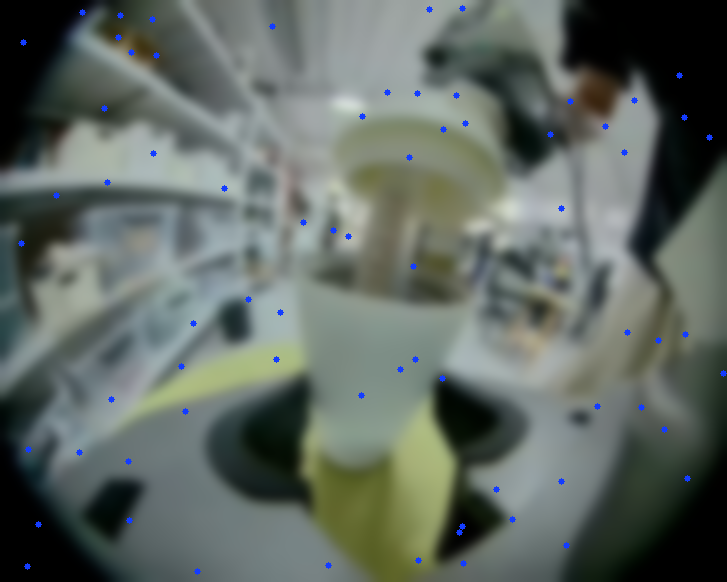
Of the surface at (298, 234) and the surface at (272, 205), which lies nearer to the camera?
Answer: The surface at (272, 205)
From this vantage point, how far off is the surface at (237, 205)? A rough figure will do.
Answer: About 1.2 meters
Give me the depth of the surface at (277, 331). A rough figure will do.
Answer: About 1.3 meters
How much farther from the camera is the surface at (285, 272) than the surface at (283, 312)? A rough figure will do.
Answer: About 1.1 meters
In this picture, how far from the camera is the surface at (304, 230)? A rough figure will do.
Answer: About 2.8 meters
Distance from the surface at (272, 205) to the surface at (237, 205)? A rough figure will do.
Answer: About 0.8 meters
